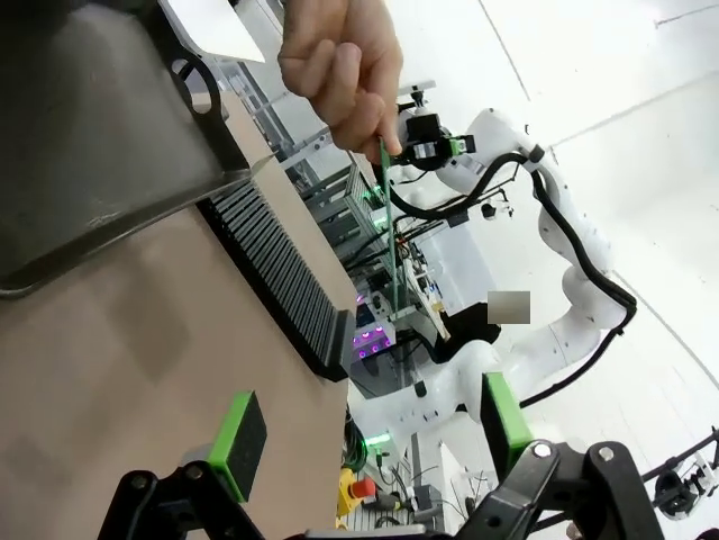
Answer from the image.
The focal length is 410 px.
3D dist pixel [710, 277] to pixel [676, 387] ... 4.4 ft.
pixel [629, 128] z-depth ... 12.0 ft.
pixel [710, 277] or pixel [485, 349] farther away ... Pixel [710, 277].
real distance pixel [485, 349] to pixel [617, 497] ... 3.0 ft.
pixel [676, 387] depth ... 8.0 ft.
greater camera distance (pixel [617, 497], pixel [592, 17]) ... Pixel [592, 17].
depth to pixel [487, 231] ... 14.5 ft.
